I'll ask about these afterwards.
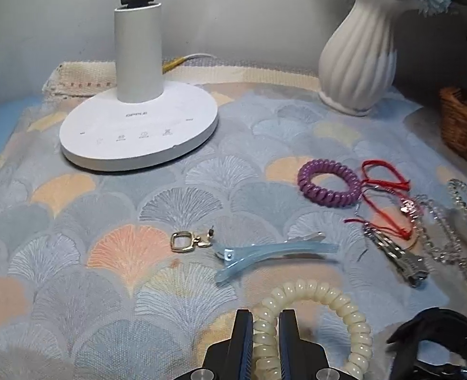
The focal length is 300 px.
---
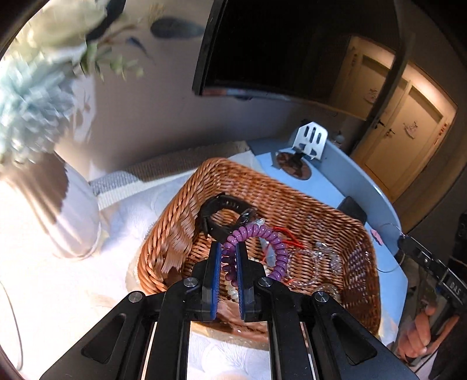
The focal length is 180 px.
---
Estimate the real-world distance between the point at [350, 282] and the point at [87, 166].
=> About 44.2 centimetres, straight-line.
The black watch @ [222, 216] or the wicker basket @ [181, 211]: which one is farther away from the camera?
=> I'd go with the black watch.
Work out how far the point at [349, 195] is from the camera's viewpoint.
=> Around 39.0 centimetres.
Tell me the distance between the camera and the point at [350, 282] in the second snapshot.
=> 20.8 centimetres from the camera.
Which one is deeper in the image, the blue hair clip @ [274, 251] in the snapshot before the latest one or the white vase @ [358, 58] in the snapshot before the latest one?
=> The white vase is more distant.
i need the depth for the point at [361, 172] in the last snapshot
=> Roughly 34.8 centimetres from the viewpoint.
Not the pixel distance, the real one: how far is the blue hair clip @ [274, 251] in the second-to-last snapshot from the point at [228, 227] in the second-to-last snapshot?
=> Straight line: 3.7 centimetres.
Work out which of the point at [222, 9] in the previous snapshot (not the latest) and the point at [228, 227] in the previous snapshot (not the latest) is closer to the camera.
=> The point at [228, 227] in the previous snapshot (not the latest) is nearer the lens.
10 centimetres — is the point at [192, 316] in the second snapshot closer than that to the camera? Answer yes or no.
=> Yes.
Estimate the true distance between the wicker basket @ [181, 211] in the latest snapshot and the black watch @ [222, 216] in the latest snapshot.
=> About 7.0 centimetres, straight-line.
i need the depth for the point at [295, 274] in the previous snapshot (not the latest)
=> The point at [295, 274] in the previous snapshot (not the latest) sits about 16.7 centimetres away.
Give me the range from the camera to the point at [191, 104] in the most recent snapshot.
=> The depth is 25.3 centimetres.
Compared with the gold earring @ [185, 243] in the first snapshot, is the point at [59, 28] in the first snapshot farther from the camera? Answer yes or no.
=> Yes.
